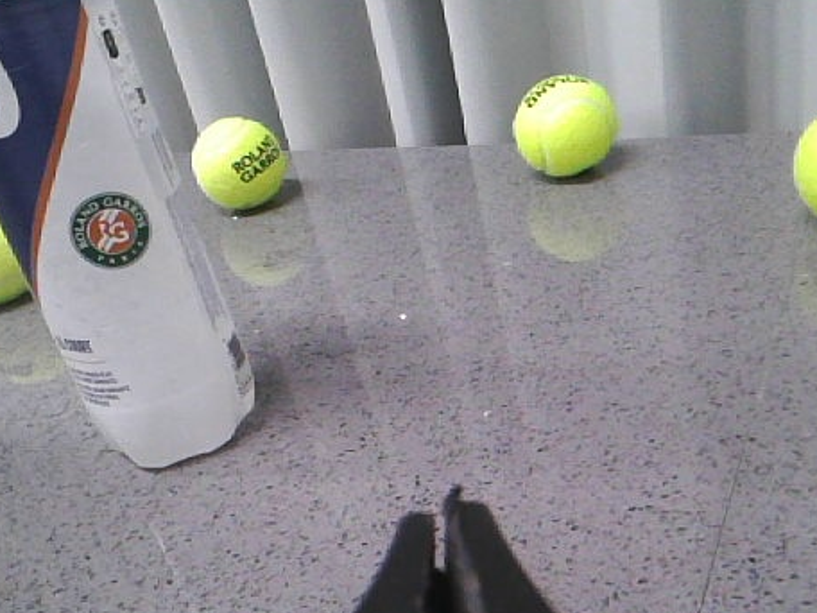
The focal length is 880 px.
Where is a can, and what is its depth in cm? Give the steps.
Position in the image: (24, 47)
Endpoints: (11, 241), (180, 177)
Apparent size = sqrt((180 - 11)^2 + (241 - 177)^2) = 181 px
Actual size: about 6.7 cm
Depth = focal length * actual size / apparent size = 880 * 6.7 / 181 = 32.6 cm
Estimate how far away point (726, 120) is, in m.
0.665
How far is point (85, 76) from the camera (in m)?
0.309
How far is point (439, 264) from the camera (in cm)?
53.0
